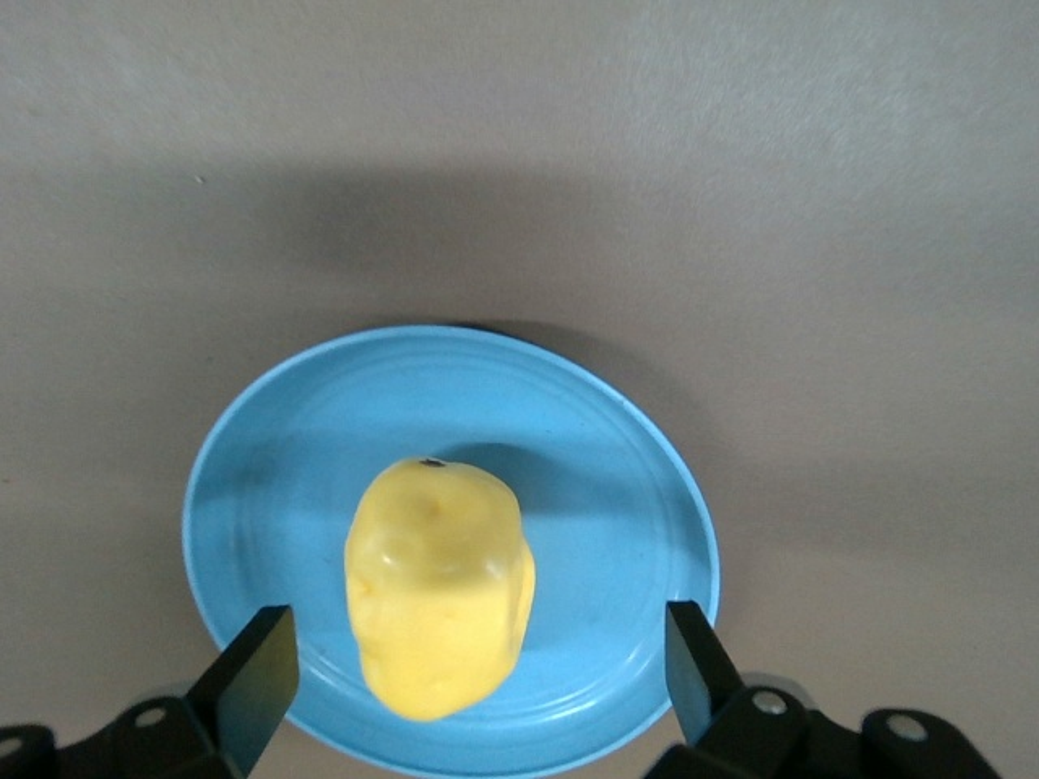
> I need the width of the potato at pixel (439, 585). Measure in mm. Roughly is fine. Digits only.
65
